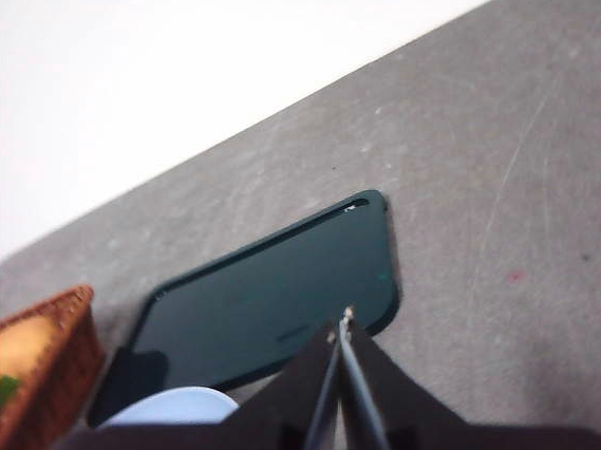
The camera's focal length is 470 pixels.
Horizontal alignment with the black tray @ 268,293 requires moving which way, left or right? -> left
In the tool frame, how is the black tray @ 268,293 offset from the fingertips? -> left by 5.8 centimetres; down by 10.7 centimetres; forward by 23.7 centimetres
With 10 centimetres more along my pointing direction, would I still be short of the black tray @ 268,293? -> yes
